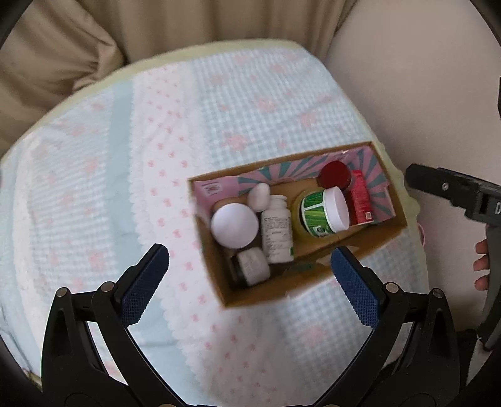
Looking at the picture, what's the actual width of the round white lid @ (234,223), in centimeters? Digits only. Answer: 7.1
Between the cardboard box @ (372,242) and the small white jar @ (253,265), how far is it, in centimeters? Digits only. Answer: 18.7
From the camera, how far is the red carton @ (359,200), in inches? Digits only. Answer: 12.2
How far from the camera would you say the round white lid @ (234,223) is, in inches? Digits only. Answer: 11.1
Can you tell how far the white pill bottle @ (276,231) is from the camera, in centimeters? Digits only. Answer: 28.2
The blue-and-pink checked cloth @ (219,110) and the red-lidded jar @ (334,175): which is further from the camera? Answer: blue-and-pink checked cloth
